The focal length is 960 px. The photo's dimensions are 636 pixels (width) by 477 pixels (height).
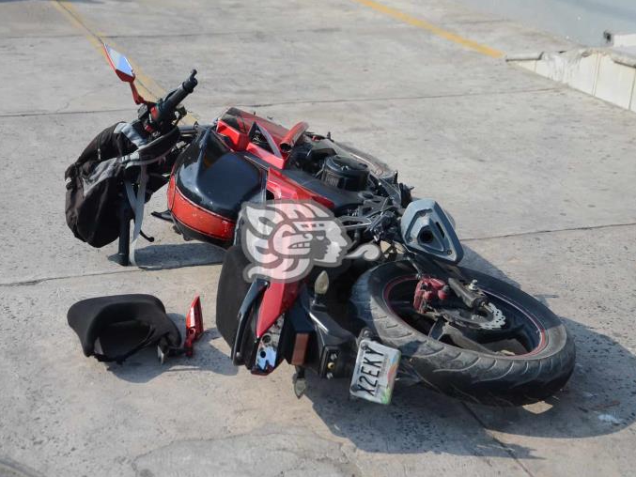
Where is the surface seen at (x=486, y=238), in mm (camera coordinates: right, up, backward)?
(1178, -3, -6725)

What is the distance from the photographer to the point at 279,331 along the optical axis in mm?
4314

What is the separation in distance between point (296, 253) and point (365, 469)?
44.7 inches

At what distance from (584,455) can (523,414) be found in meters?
0.38

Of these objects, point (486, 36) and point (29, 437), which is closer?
point (29, 437)

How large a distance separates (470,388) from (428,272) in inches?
30.9

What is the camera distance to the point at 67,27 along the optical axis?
1254cm

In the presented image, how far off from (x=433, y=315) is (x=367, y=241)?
0.58m

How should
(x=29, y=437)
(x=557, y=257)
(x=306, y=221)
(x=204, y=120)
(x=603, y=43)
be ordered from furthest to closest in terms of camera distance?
(x=603, y=43) > (x=204, y=120) > (x=557, y=257) > (x=306, y=221) > (x=29, y=437)

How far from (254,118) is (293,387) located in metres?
2.20

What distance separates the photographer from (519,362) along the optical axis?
4421 millimetres

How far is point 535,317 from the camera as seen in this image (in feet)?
16.3

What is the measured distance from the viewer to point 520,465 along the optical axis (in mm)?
4294

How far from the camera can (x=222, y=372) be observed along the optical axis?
16.0ft

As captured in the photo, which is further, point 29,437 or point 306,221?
point 306,221

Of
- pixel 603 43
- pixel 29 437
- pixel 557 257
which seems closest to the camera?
pixel 29 437

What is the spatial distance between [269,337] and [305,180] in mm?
1400

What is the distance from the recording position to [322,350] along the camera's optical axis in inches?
169

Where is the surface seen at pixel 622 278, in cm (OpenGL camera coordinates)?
(197, -26, -620)

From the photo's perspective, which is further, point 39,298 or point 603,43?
point 603,43

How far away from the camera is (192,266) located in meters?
6.09

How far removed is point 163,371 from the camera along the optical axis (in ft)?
16.0

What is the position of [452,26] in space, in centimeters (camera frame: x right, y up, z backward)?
(183, 289, -1309)
